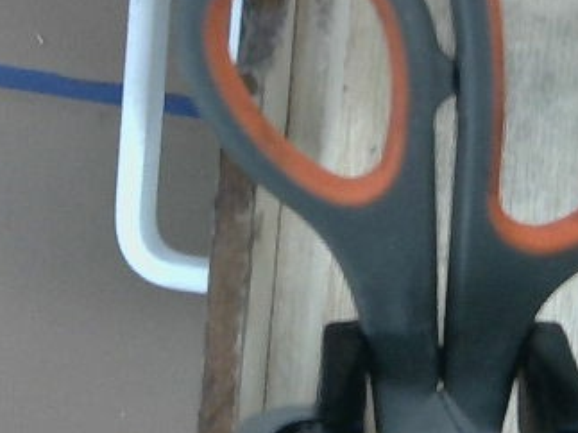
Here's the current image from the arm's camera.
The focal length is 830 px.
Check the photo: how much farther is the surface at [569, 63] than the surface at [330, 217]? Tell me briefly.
Around 4.5in deeper.
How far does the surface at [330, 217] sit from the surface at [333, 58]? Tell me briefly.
~4.1in
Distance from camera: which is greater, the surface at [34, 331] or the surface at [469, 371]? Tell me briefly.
The surface at [34, 331], I'd say.
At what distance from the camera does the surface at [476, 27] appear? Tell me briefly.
Somewhere near 4.8in.
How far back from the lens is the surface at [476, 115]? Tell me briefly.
Looks like 4.9in.
